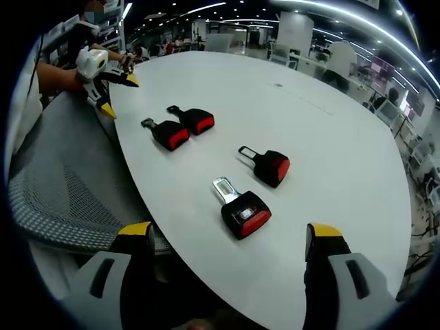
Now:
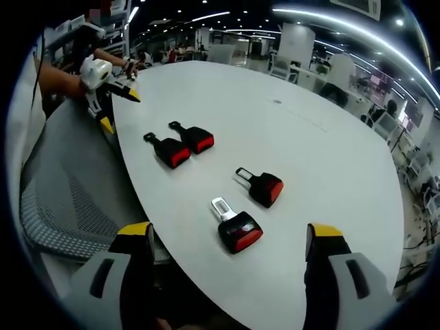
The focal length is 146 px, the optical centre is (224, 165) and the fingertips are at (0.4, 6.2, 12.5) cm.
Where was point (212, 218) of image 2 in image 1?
[214, 201]
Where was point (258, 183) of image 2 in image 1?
[263, 162]
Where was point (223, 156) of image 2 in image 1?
[224, 136]
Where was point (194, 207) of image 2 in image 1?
[194, 190]
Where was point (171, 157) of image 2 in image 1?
[169, 139]
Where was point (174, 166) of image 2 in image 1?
[172, 148]
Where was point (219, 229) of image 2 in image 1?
[223, 212]
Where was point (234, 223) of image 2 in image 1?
[238, 205]
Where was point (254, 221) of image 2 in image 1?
[261, 201]
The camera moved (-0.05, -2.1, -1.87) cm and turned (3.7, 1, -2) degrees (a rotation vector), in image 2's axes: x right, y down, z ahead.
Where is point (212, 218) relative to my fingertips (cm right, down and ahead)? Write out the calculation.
Match in image 1: (214, 201)
Lens distortion: small
Corrected for the turn = (214, 201) rotated by (-3.7, -1, 2) degrees = (210, 211)
Shift in y = 211 - 218 = -7 px, too small to triangulate
Estimated depth ~ 22.1 cm
Right of the camera ~ -1.9 cm
Down from the camera ~ 8.6 cm
From the fingertips = (right, down, depth) - fingertips = (-1.9, 8.6, 22.1) - (0.4, 6.2, 12.5) = (-2.3, 2.4, 9.6) cm
Between the fingers? no
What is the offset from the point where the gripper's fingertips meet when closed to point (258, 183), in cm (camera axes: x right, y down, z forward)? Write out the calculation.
Match in image 1: (263, 162)
Lens distortion: too large to triangulate
Estimated depth ~ 24.6 cm
Right of the camera ~ 6.0 cm
Down from the camera ~ 3.3 cm
From the fingertips = (right, down, depth) - fingertips = (6.0, 3.3, 24.6) - (0.4, 6.2, 12.5) = (5.6, -2.9, 12.1) cm
Between the fingers? no
